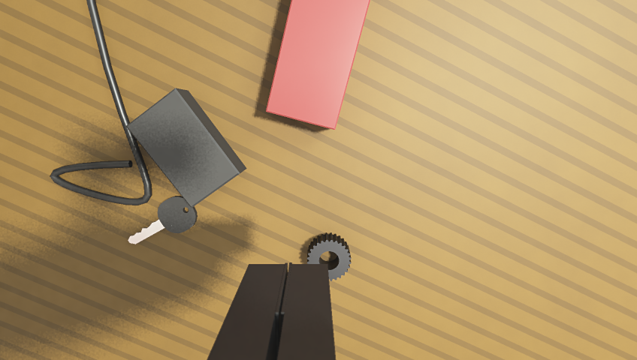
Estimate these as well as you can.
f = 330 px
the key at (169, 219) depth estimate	23 cm.
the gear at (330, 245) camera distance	22 cm.
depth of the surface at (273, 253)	24 cm.
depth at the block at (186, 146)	20 cm.
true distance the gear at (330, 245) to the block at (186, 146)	11 cm.
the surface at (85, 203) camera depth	23 cm.
